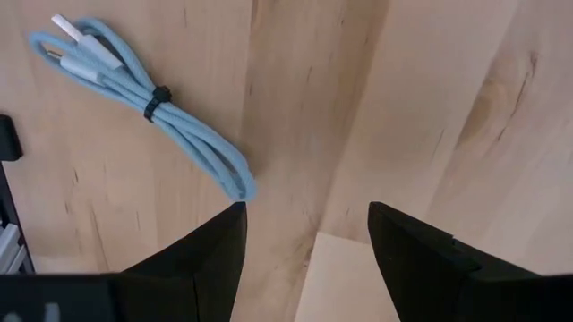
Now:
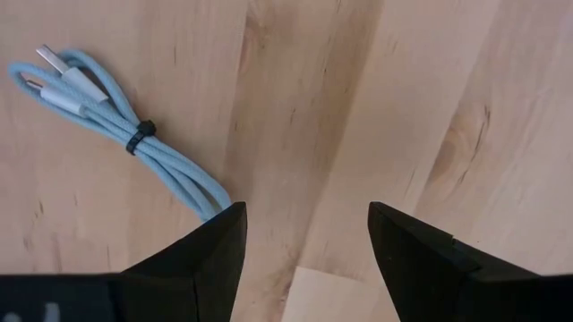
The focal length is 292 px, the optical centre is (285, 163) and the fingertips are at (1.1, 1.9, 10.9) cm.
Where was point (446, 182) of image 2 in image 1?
[480, 142]
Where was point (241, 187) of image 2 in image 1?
[258, 151]
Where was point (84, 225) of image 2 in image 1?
[114, 192]
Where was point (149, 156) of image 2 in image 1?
[167, 123]
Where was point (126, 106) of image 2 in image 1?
[141, 73]
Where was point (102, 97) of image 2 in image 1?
[117, 65]
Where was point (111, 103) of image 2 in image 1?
[127, 70]
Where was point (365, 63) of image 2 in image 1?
[388, 10]
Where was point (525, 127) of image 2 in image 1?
out of view
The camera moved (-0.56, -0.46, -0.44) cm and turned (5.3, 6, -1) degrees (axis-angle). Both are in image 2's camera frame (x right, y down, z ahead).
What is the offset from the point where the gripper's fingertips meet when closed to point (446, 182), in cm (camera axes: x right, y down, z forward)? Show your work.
In image 1: (480, 142)
Lens distortion: small
With the camera's turn undone = (480, 142) rotated by (-5.3, -6, 1) degrees = (438, 172)
Parallax in y = 172 − 182 = -10 px
Pixels from centre = 172 − 163 = 9 px
Depth = (focal length × move down − pixels from centre × move ahead) ÷ parallax = (292 × (-0.46) − 9 × (-0.44)) ÷ (-10) = (-134.32 − (-3.96)) ÷ (-10) = -130.36 ÷ (-10) = 13.0 cm
Right of the camera = (x − centre x) × depth ÷ focal length = (446 − 285) × 13.0 ÷ 292 = 7.2 cm
Down from the camera = (y − centre y) × depth ÷ focal length = (182 − 163) × 13.0 ÷ 292 = 0.8 cm
Offset = (right, down, depth) − fingertips = (7.2, 0.8, 13.0) − (1.1, 1.9, 10.9) = (6.1, -1.1, 2.1) cm
Between the fingers? no
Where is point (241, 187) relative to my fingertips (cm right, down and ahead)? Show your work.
In image 1: (258, 151)
Lens distortion: small
With the camera's turn undone = (258, 151) rotated by (-5.3, -6, 1) degrees = (227, 177)
Parallax in x = 227 − 241 = -14 px
Pixels from centre = 227 − 285 = -58 px
Depth = (focal length × move right − pixels from centre × move ahead) ÷ parallax = (292 × (-0.56) − (-58) × (-0.44)) ÷ (-14) = (-163.52 − 25.52) ÷ (-14) = -189.04 ÷ (-14) = 13.5 cm
Right of the camera = (x − centre x) × depth ÷ focal length = (241 − 285) × 13.5 ÷ 292 = -2.0 cm
Down from the camera = (y − centre y) × depth ÷ focal length = (187 − 163) × 13.5 ÷ 292 = 1.1 cm
Offset = (right, down, depth) − fingertips = (-2.0, 1.1, 13.5) − (1.1, 1.9, 10.9) = (-3.1, -0.8, 2.6) cm
Between the fingers? no
